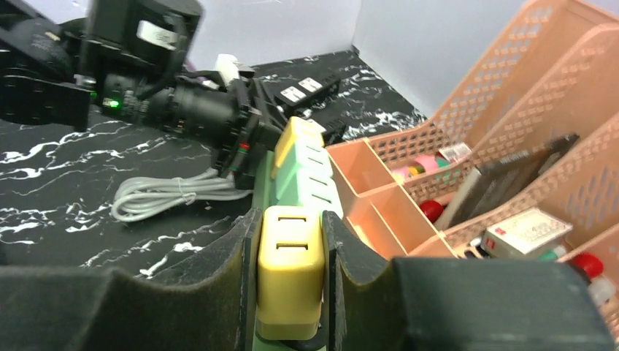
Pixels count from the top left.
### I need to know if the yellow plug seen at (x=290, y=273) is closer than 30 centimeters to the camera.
yes

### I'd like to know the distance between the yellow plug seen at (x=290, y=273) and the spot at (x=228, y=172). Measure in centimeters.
21 centimeters

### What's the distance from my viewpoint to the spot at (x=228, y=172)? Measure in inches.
12 inches

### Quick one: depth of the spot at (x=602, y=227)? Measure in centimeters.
43 centimeters

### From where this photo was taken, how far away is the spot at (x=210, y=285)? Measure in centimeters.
6 centimeters

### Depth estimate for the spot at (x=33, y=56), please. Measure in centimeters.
20 centimeters

